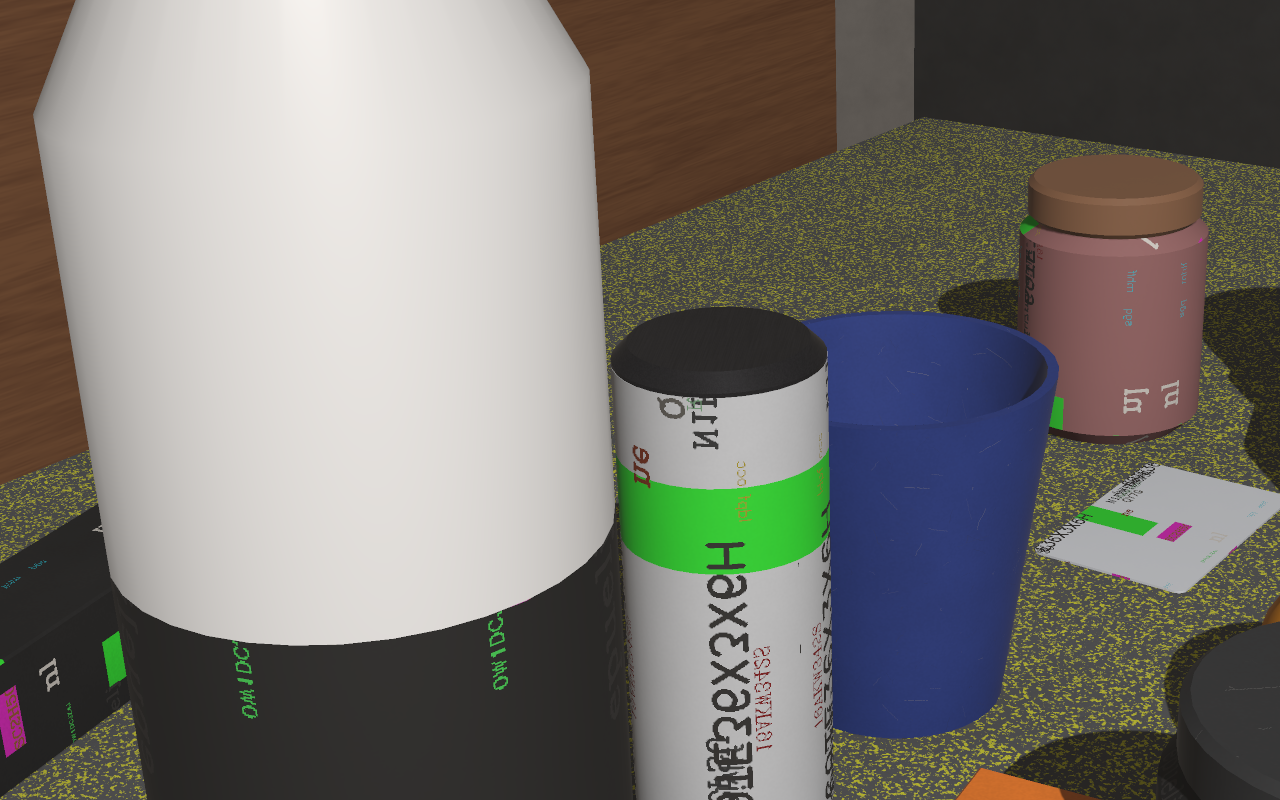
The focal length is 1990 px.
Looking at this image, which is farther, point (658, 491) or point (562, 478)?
point (658, 491)

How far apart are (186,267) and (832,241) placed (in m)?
0.719

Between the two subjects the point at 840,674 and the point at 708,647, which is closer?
the point at 708,647

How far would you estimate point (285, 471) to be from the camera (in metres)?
0.297

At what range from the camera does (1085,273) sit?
715 mm

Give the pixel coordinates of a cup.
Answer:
(928,511)

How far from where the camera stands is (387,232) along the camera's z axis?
28.6cm

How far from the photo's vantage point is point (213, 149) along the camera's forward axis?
0.280m

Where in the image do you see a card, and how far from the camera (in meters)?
(1162, 527), 0.675 meters

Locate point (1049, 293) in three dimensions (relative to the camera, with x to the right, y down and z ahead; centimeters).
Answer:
(15.0, -3.9, 72.8)

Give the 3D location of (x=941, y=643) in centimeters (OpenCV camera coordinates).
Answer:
(8.3, 6.7, 54.7)

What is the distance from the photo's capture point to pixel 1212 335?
842 mm

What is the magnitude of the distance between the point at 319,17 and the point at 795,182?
2.682 feet

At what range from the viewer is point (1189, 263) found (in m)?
0.718

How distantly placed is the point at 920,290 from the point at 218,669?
636mm

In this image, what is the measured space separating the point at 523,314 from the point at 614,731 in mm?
86

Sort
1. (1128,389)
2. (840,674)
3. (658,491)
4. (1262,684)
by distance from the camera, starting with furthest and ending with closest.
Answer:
(1128,389) → (840,674) → (658,491) → (1262,684)

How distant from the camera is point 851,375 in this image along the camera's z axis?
0.597 metres

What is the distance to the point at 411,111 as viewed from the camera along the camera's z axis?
0.931 ft
